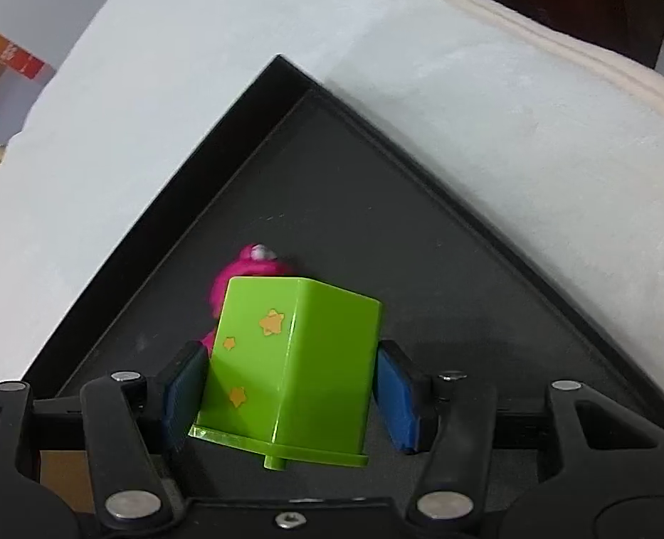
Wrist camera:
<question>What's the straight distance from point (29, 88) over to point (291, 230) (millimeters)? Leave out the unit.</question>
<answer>1953</answer>
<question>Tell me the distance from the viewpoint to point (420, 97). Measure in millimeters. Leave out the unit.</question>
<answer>236</answer>
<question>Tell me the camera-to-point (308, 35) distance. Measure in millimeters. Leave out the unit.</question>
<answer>294</answer>
